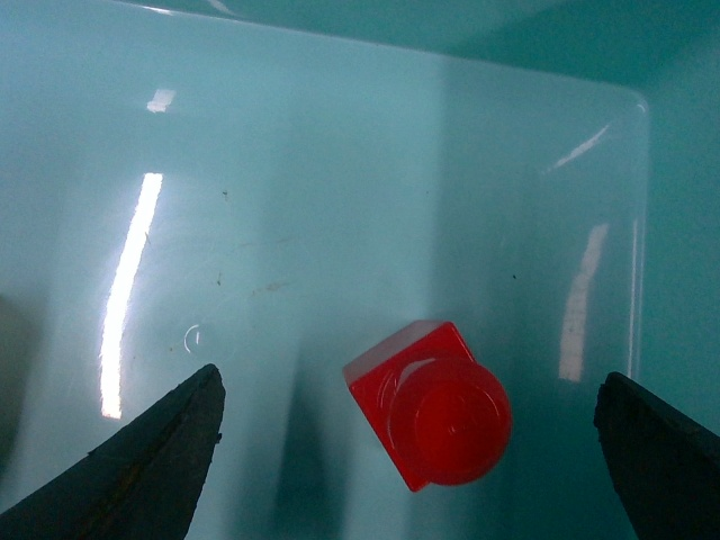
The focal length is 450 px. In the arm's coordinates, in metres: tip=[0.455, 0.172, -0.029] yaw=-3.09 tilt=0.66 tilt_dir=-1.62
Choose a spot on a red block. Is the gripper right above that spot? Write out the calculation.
Red block: at (433, 405)
Spot straight below the gripper: (404, 384)
Offset right in the picture ≈ 0.005 m
Offset up in the picture ≈ -0.004 m
Picture right, in the arm's axes = (cos(yaw), sin(yaw)) = (cos(-3.09), sin(-3.09)) = (-0.999, -0.052)
Picture up, in the arm's axes = (-sin(yaw), cos(yaw)) = (0.052, -0.999)
Move = offset right × picture right + offset up × picture up = 0.005 × (-0.999, -0.052) + (-0.004) × (0.052, -0.999) = (-0.005, 0.004) m
Target = tip + move = (0.455, 0.172) + (-0.005, 0.004) = (0.450, 0.176) m
Length of the move = √((-0.005)² + 0.004²) = 0.006 m
Lined up (within 0.02 m)? 0.006 < 0.02, so yes
